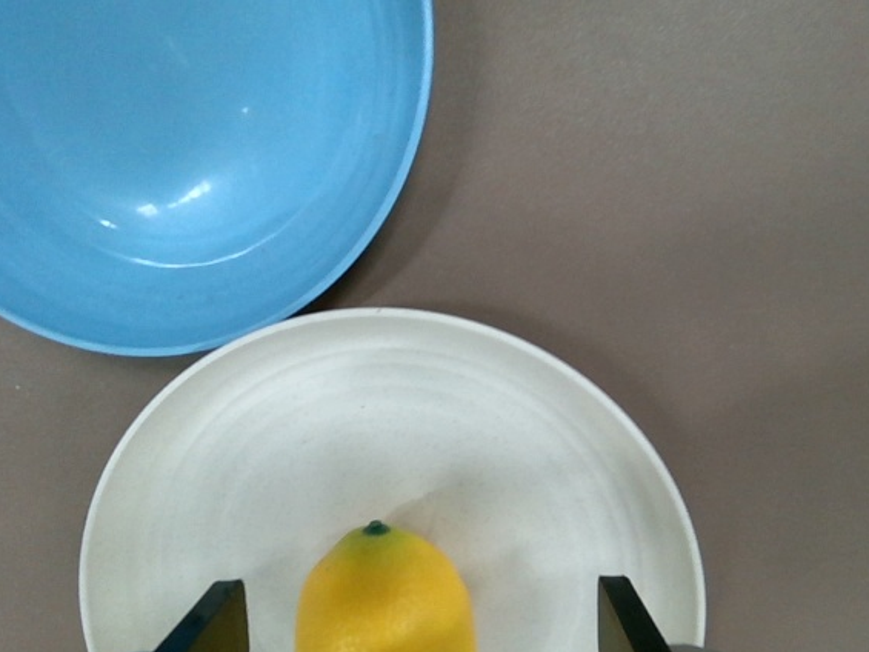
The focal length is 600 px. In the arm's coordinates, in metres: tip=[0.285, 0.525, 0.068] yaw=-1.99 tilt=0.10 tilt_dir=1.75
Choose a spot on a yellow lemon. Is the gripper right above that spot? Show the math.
Yellow lemon: at (385, 638)
Where the gripper would land: (444, 502)
Error right in the image ~ -0.012 m
Error up in the image ~ -0.020 m
Image right, in the arm's axes = (cos(yaw), sin(yaw)) = (cos(-1.99), sin(-1.99)) = (-0.407, -0.913)
Image up, in the arm's axes = (-sin(yaw), cos(yaw)) = (0.913, -0.407)
Move = error right * image right + error up * image up = -0.012 * (-0.407, -0.913) + (-0.020) * (0.913, -0.407) = (-0.013, 0.019) m
Target = tip + move = (0.285, 0.525) + (-0.013, 0.019) = (0.272, 0.544) m
Length of the move = sqrt((-0.013)**2 + 0.019**2) = 0.023 m
Lined up (within 0.02 m)? 0.023 >= 0.02, so no
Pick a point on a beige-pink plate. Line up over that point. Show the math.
Beige-pink plate: at (505, 415)
Where the gripper would land: (444, 502)
Error right in the image ~ 0.023 m
Error up in the image ~ 0.035 m
Image right, in the arm's axes = (cos(yaw), sin(yaw)) = (cos(-1.99), sin(-1.99)) = (-0.407, -0.913)
Image up, in the arm's axes = (-sin(yaw), cos(yaw)) = (0.913, -0.407)
Move = error right * image right + error up * image up = 0.023 * (-0.407, -0.913) + 0.035 * (0.913, -0.407) = (0.023, -0.035) m
Target = tip + move = (0.285, 0.525) + (0.023, -0.035) = (0.308, 0.490) m
Length of the move = sqrt(0.023**2 + (-0.035)**2) = 0.042 m
Lined up before moving (within 0.02 m)? 0.042 >= 0.02, so no
